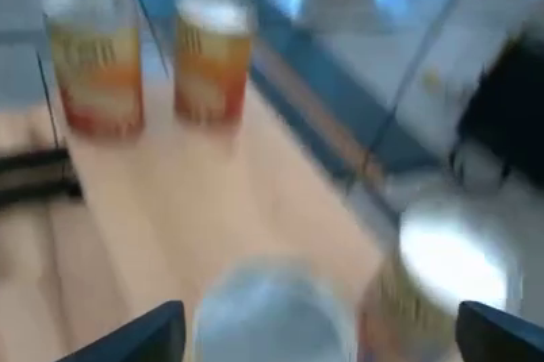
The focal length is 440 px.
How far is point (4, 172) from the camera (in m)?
0.50
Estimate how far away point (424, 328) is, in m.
0.22
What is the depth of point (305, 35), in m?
2.63
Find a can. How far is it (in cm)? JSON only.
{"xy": [215, 23], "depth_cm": 33.4}
